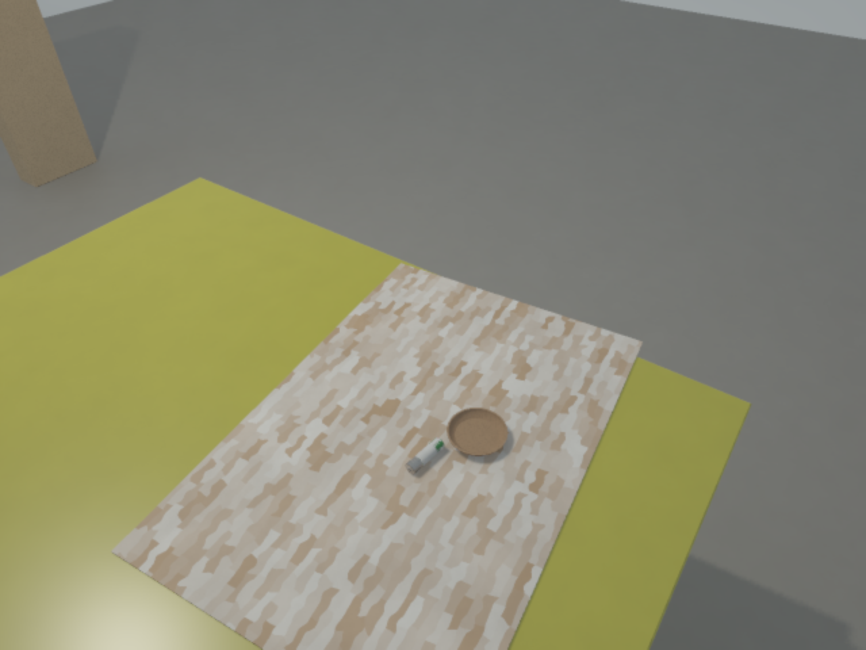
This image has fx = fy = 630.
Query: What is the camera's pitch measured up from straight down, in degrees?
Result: 49
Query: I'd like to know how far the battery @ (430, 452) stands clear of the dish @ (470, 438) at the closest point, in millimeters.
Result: 7
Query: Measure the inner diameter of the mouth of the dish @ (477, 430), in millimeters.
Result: 66
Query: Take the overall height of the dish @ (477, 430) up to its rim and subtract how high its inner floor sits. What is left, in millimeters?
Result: 9
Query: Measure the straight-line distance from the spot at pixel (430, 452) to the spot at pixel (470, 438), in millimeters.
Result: 54
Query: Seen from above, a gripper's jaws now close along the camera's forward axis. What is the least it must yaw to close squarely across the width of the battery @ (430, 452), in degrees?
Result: 48
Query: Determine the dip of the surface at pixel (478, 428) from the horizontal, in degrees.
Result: 0
